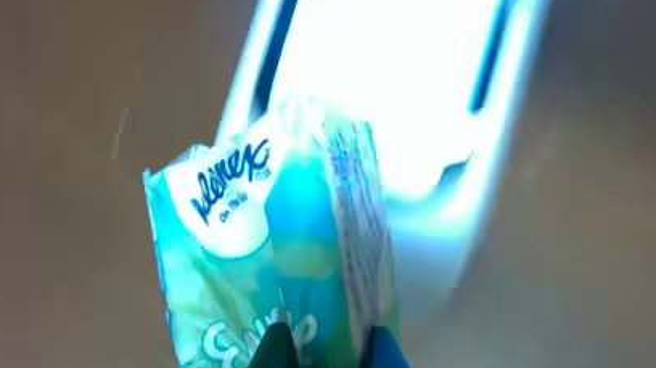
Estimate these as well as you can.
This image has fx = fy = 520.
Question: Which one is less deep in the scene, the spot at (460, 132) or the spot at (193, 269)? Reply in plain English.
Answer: The spot at (193, 269) is closest.

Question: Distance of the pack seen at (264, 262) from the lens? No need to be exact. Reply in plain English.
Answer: Depth: 10 cm.

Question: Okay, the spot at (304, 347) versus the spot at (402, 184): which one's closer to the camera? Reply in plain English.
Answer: The closer one is the spot at (304, 347).

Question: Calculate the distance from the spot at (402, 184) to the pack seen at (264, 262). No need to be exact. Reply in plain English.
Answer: Looks like 7 cm.

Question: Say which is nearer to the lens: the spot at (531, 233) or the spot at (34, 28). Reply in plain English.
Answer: The spot at (531, 233) is nearer.

